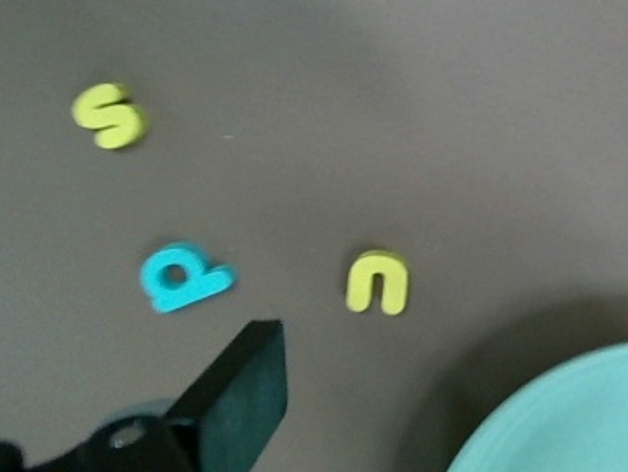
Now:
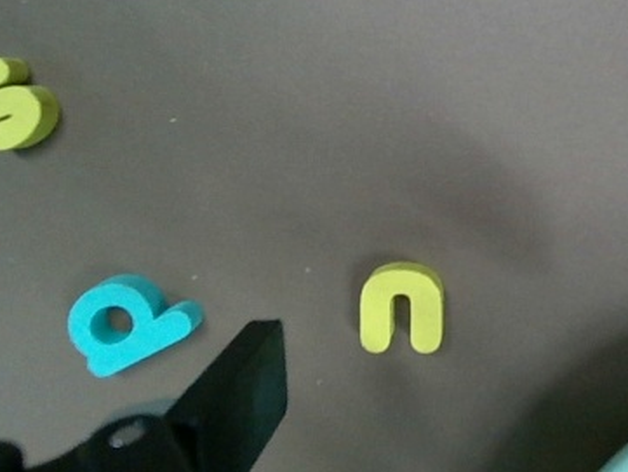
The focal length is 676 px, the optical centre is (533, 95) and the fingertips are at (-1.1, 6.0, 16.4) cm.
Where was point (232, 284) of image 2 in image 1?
[259, 255]
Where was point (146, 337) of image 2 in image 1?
[196, 287]
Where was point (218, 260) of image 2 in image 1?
[251, 237]
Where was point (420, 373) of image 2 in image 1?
[385, 329]
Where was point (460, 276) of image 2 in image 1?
[422, 262]
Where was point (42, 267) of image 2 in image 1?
[125, 232]
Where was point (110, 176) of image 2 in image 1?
[180, 172]
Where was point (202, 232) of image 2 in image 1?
[242, 216]
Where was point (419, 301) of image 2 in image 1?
[391, 278]
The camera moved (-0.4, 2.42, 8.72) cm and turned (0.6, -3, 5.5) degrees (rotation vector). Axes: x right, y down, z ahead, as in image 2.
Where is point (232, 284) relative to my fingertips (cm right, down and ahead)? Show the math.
Match in image 1: (259, 255)
Lens distortion: small
Corrected for the turn = (259, 255) rotated by (-0.6, 3, -5.5) degrees = (315, 283)
Disparity in x = 315 - 232 = 83 px
Pixels from centre = 315 - 533 = -218 px
Depth = (focal length * move right - pixels from centre * move ahead) / disparity = (676 * (-0.4) - (-218) * 8.72) / 83 = (-270.4 - (-1900.96)) / 83 = 1630.56 / 83 = 19.6 cm
Right of the camera = (x - centre x) * depth / focal length = (232 - 533) * 19.6 / 676 = -8.7 cm
Down from the camera = (y - centre y) * depth / focal length = (284 - 95) * 19.6 / 676 = 5.5 cm
Offset = (right, down, depth) - fingertips = (-8.7, 5.5, 19.6) - (-1.1, 6.0, 16.4) = (-7.6, -0.5, 3.2) cm
Is that point where the fingertips would close? no
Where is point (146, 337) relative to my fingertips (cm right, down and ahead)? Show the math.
Match in image 1: (196, 287)
Lens distortion: small
Corrected for the turn = (196, 287) rotated by (-0.6, 3, -5.5) degrees = (258, 319)
Disparity in x = 258 - 146 = 112 px
Pixels from centre = 258 - 533 = -275 px
Depth = (focal length * move right - pixels from centre * move ahead) / disparity = (676 * (-0.4) - (-275) * 8.72) / 112 = (-270.4 - (-2398)) / 112 = 2127.6 / 112 = 19.0 cm
Right of the camera ~ -11.0 cm
Down from the camera ~ 6.9 cm
Offset = (right, down, depth) - fingertips = (-11.0, 6.9, 19.0) - (-1.1, 6.0, 16.4) = (-9.9, 0.9, 2.6) cm
Is that point where the fingertips would close? no
